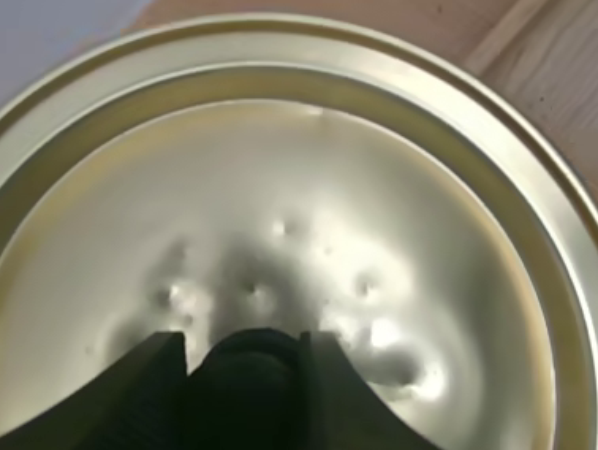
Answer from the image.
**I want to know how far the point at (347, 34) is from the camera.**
15.1 cm

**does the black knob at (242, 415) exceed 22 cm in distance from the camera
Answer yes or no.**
no

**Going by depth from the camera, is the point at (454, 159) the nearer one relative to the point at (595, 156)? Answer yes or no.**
yes

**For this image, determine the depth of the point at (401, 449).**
7.5 cm

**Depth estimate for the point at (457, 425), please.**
15.0 cm

